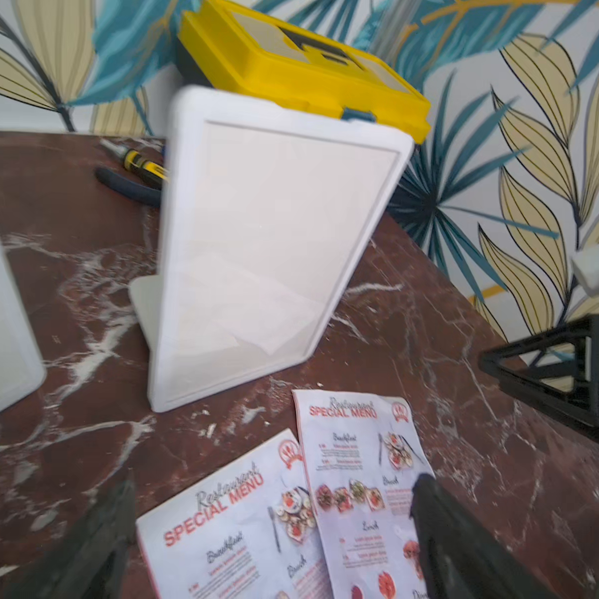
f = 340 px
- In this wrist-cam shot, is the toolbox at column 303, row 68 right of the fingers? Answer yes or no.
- yes
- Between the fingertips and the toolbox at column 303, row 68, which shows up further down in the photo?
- The fingertips are further down in the photo.
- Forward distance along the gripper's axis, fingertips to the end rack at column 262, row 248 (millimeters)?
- 146mm or so.
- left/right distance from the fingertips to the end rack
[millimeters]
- Maybe 8mm to the left.
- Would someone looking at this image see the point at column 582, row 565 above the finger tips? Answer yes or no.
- No.
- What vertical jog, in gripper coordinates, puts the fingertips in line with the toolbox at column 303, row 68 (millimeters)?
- The gripper should go 132mm up.
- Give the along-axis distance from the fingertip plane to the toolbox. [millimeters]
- It's 360mm.
